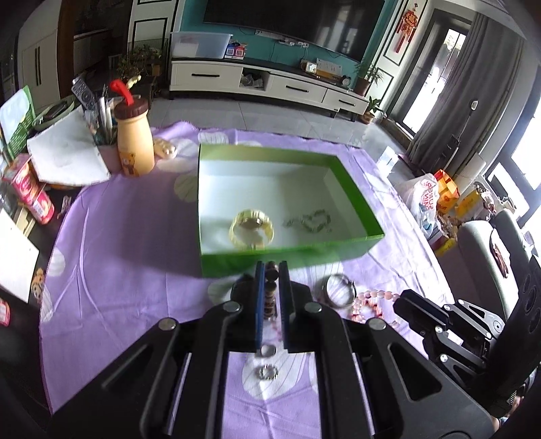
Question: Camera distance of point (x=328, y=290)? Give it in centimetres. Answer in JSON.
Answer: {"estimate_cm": 29.6}

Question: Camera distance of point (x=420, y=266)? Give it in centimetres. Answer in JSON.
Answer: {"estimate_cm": 38.0}

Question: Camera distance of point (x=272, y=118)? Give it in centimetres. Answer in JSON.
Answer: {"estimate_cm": 161.9}

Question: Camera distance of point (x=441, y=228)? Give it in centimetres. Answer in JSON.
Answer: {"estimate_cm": 103.1}

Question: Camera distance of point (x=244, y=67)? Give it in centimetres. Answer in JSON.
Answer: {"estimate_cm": 147.7}

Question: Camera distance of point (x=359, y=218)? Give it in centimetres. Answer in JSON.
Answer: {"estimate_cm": 35.7}

